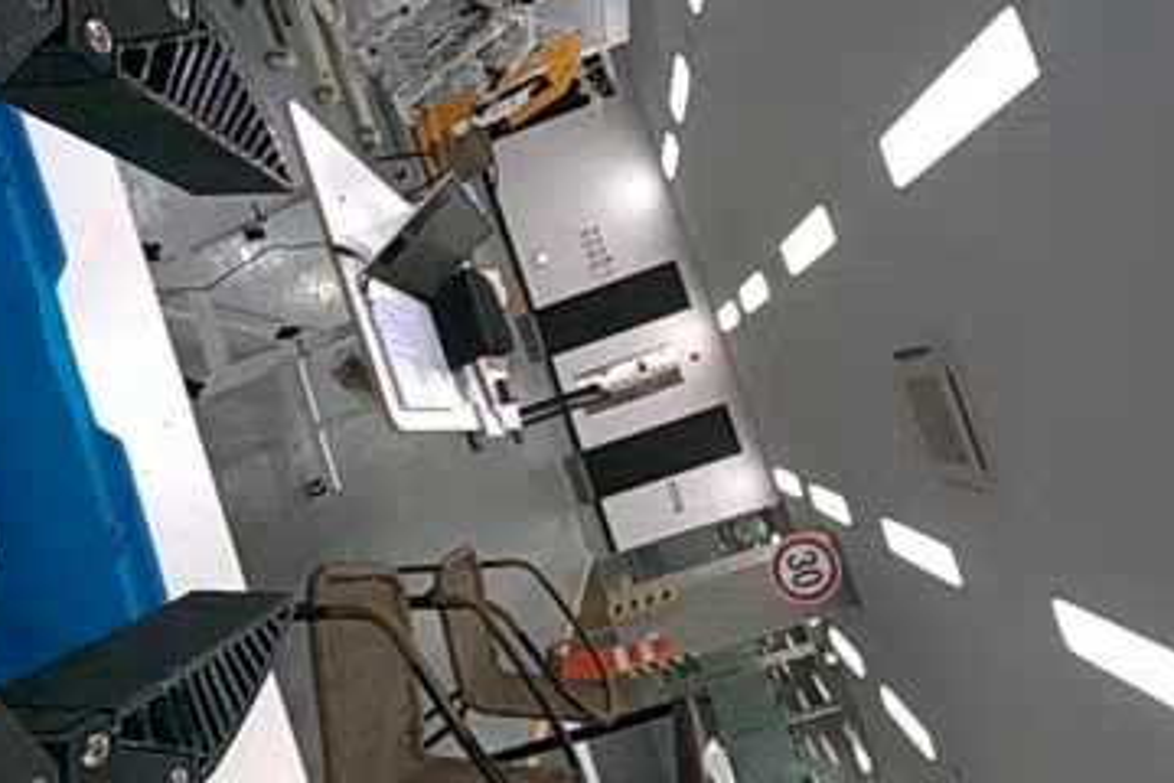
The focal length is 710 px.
- Planning a pinch grasp: is the round red-rimmed sign narrower than the 0.91 m finger gap?
[1] Yes [2] No
- 1
- Let me know the depth of the round red-rimmed sign.
[1] 2.60 m [2] 4.72 m
- 2
